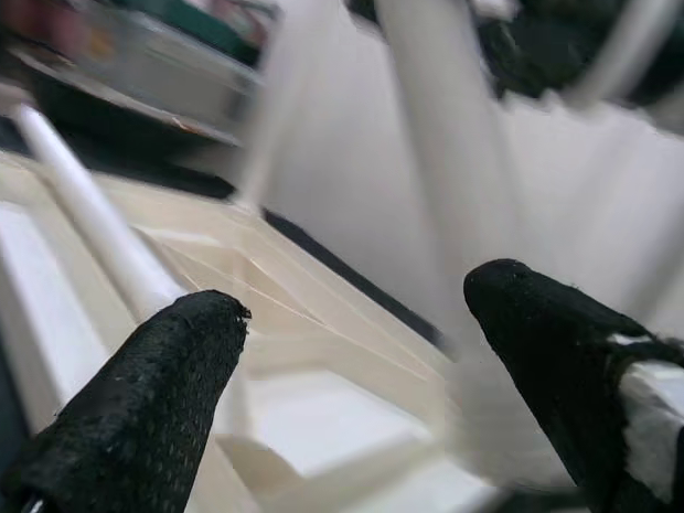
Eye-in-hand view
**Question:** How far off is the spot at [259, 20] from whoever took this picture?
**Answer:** 91.6 cm

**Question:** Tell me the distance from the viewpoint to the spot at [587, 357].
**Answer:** 6.4 cm

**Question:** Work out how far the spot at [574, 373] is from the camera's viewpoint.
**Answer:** 6.7 cm

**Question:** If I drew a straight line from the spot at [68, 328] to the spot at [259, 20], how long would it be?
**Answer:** 85.0 cm

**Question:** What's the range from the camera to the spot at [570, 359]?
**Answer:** 6.8 cm

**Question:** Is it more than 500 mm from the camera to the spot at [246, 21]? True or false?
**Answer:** True

